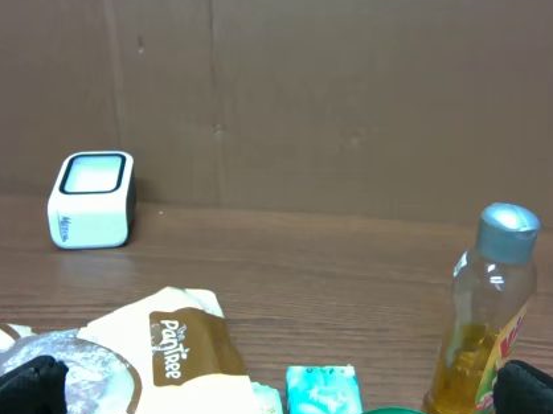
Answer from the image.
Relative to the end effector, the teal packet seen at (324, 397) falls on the right.
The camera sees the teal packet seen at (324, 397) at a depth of 29 cm.
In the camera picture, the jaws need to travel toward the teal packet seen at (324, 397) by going down.
